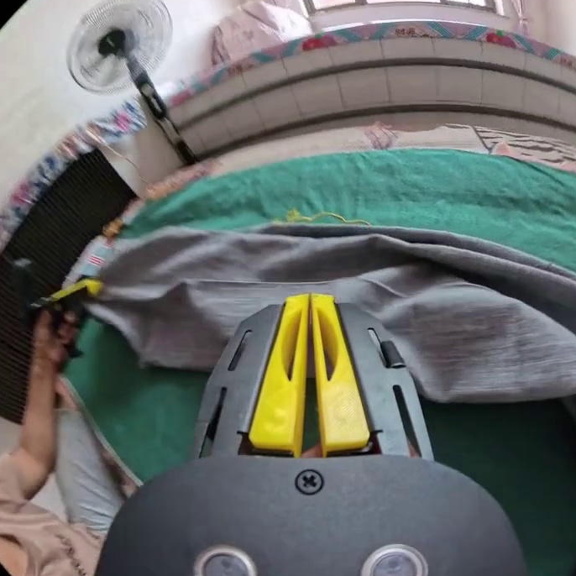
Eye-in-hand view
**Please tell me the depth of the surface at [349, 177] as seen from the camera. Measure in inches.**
approx. 17 inches

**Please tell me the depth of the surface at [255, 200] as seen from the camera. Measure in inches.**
approx. 20 inches

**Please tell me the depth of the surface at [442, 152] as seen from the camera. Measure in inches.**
approx. 15 inches

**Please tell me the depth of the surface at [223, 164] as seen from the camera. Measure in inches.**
approx. 31 inches

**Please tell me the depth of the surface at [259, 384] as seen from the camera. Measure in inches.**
approx. 3 inches

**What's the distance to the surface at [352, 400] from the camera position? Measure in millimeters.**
approx. 65 millimeters

